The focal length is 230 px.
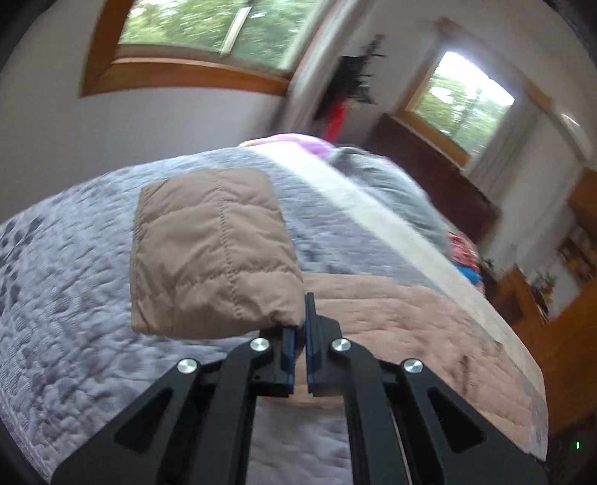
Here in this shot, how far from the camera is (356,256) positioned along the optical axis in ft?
1.323

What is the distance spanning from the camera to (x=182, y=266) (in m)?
0.096

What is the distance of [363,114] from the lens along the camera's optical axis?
2.207 m

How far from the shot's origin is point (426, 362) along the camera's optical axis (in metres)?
0.248

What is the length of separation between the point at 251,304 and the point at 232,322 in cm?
1.2

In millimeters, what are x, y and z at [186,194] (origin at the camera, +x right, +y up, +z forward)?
(-60, 26, 114)

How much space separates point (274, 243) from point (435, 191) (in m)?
2.592

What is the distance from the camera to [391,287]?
34.3 cm

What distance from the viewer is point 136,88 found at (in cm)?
61.1

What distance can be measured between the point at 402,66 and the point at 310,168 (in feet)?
7.413

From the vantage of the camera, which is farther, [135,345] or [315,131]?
[315,131]

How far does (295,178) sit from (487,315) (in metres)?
0.673

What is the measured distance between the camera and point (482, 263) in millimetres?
1969

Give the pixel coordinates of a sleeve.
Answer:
[211,253]

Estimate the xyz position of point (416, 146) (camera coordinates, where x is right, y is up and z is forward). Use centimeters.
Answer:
(126.2, 102.4, 209.1)

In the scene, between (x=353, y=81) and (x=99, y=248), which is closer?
(x=99, y=248)

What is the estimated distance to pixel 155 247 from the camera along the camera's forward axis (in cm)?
10.0

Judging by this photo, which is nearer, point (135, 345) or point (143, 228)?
point (143, 228)
